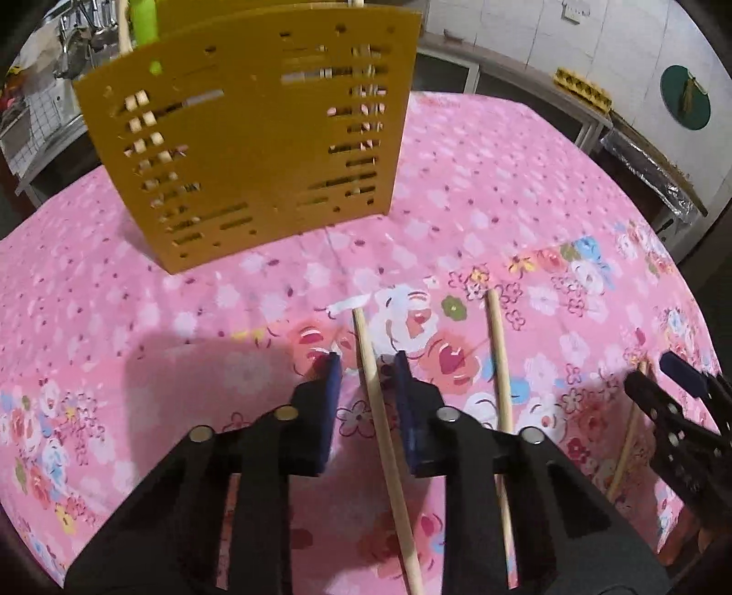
Operator: Next, the distance between point (x=503, y=197) and the wooden chopstick at pixel (x=379, y=412).
Robot: 0.195 m
Operator: Next, the distance between the pink floral tablecloth at pixel (x=503, y=206) and point (x=318, y=525).
Robot: 0.241 m
Operator: Next, the distance between the yellow slotted utensil holder at pixel (x=256, y=137) and point (x=255, y=368).
Robot: 0.106 m
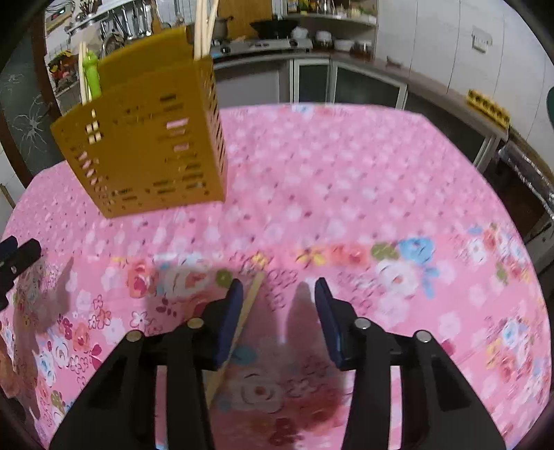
Operator: Next, the distance between the yellow-brown slotted utensil holder at pixel (x=145, y=138) and the single wooden chopstick at pixel (x=250, y=297).
Robot: 0.144 m
Operator: Next, the distance between point (x=260, y=143) and point (x=278, y=306).
Robot: 0.196 m
Operator: Next, the distance between point (x=131, y=290) and point (x=197, y=337).
Robot: 0.113 m
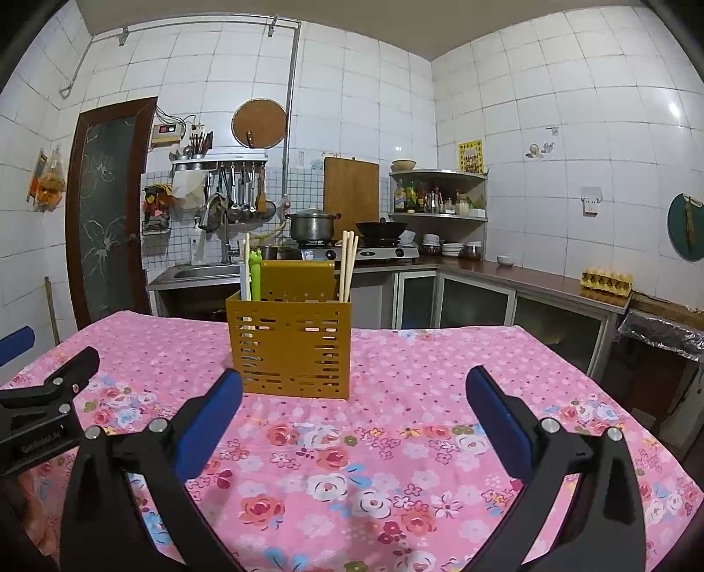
Operator: Next, the distance between point (x=232, y=109) and the green frog-topped utensil at pixel (x=254, y=275).
Robot: 1.622 m
Operator: Next, the distance between the pink floral-clothed counter at pixel (x=396, y=440) and the square utensil caddy at pixel (x=289, y=348).
Robot: 0.163 m
Operator: Next, the distance between point (x=294, y=186) and point (x=570, y=336).
Robot: 1.760 m
